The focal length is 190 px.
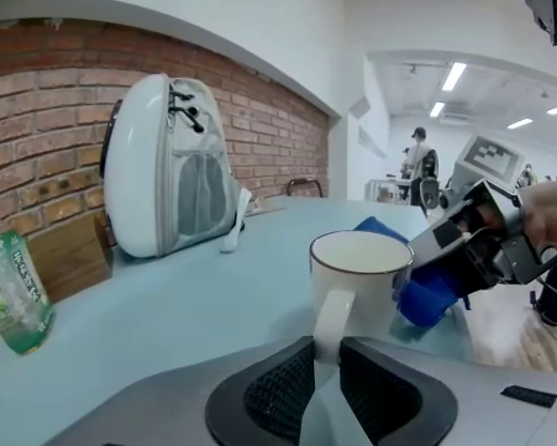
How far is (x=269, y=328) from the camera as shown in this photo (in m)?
0.178

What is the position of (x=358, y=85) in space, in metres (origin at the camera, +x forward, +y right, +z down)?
(1.468, 0.676, -1.323)

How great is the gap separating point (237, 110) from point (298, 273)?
88.8 cm

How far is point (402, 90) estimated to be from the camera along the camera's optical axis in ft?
10.684

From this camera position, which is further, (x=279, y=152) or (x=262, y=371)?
(x=279, y=152)

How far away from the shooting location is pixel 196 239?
420 millimetres

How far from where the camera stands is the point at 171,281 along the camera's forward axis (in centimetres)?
28.9

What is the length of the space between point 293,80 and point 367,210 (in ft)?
2.880

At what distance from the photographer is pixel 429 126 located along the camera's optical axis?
3.945m

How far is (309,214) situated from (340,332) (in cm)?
57.4

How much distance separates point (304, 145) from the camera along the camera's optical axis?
1.418 meters

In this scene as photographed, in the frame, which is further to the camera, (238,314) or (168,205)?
(168,205)

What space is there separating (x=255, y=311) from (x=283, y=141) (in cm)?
117.2

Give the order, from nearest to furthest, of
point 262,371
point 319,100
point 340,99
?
point 262,371 < point 319,100 < point 340,99

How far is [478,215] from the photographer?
114 millimetres

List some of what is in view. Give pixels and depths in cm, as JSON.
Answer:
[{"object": "white backpack-like case", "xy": [168, 167], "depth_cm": 33.7}]

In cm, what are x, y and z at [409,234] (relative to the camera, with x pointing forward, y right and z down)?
(39.6, 32.8, 2.1)

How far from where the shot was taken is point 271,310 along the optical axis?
0.670 feet
